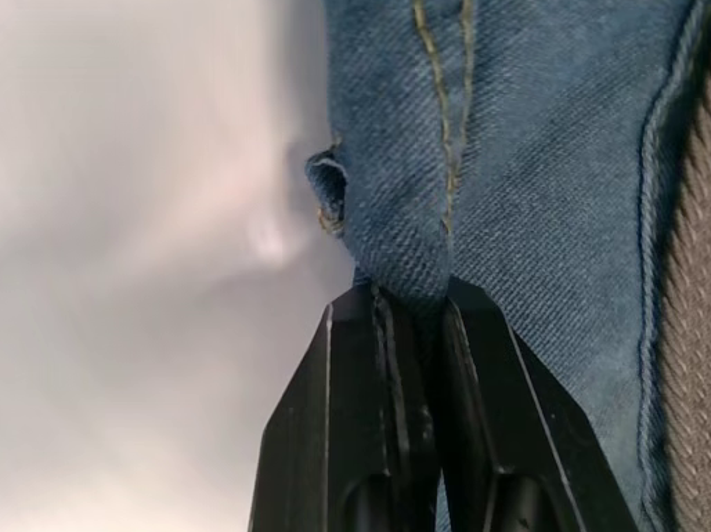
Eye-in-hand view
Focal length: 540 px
Please compute the straight-line distance between pixel (399, 31) and pixel (122, 283).
1: 0.07 m
2: 0.16 m
3: 0.10 m
4: 0.04 m
Answer: 1
Say which is nearer to the lens: pixel (399, 31) or pixel (585, 365).
1: pixel (585, 365)
2: pixel (399, 31)
Answer: 2
how far apart pixel (197, 256) and pixel (650, 245)
1: 0.02 m
2: 0.03 m
3: 0.06 m
4: 0.10 m
Answer: 4
